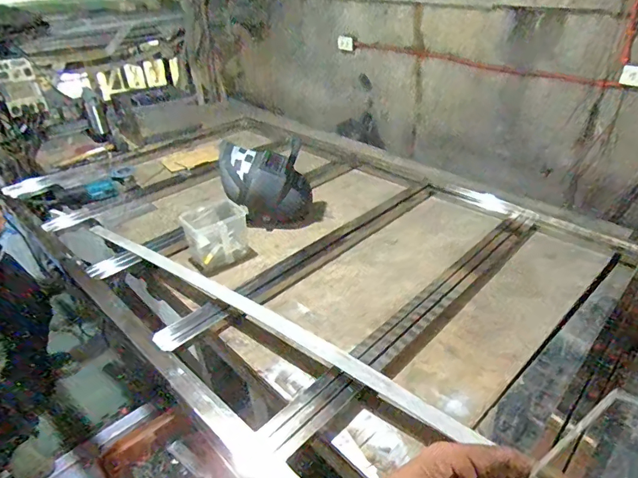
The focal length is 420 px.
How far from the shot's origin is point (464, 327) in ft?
3.40

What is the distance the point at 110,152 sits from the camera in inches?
81.34

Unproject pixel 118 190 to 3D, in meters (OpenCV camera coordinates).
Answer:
(-0.748, -0.178, 1.627)

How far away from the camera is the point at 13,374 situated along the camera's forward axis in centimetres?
154.8

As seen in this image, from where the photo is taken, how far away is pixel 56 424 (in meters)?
1.59

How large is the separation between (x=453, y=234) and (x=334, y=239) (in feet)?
1.27

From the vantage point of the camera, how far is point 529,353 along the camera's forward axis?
95.1 cm

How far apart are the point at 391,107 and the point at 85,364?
204.7 centimetres

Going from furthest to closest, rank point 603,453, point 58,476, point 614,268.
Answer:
point 58,476
point 614,268
point 603,453

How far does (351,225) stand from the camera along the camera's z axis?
140.2cm

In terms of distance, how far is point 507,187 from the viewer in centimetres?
217.5

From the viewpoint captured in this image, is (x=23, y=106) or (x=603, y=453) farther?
(x=23, y=106)

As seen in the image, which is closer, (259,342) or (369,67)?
(259,342)

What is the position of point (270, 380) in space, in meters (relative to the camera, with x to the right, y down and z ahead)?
(-0.105, 0.309, 0.913)

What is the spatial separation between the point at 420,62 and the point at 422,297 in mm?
1693

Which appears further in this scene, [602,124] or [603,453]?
[602,124]

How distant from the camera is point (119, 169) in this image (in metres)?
1.76

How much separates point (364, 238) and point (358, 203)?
26.5 centimetres

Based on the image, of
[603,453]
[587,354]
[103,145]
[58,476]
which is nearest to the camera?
[603,453]

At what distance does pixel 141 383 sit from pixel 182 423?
28.2 cm

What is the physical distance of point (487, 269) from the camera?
3.892 feet

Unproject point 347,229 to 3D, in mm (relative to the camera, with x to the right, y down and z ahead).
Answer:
(94, -30, 1388)

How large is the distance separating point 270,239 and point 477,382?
765mm
